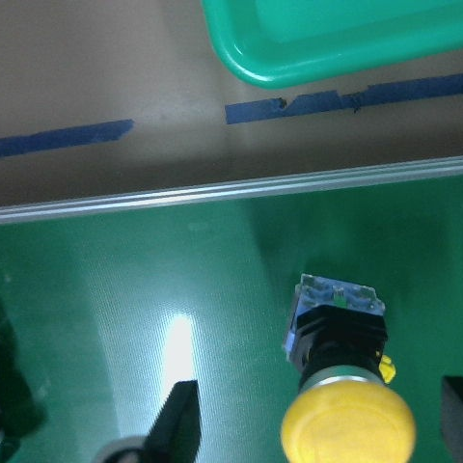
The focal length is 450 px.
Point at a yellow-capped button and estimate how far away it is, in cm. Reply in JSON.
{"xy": [343, 422], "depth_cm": 14.1}
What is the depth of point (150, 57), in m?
0.23
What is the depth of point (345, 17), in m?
0.22
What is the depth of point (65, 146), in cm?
24.7
